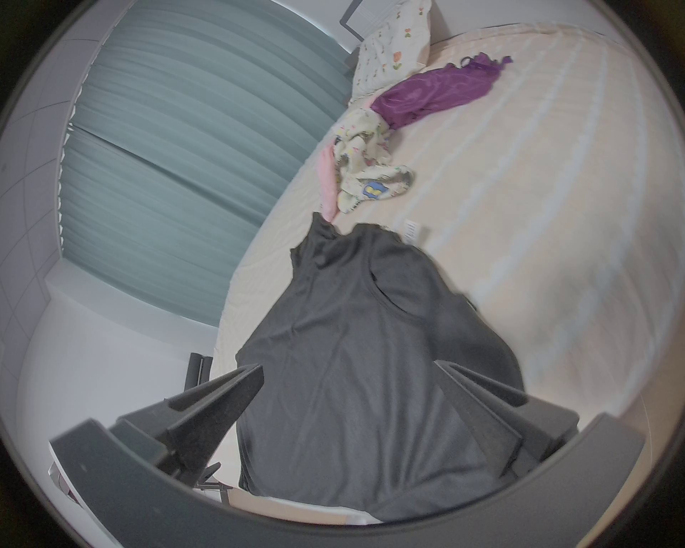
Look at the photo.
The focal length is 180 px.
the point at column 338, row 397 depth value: 8.0 in.
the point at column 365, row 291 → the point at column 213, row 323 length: 109.0 in.
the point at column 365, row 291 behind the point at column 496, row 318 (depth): 4.7 in.
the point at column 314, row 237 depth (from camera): 15.5 in.
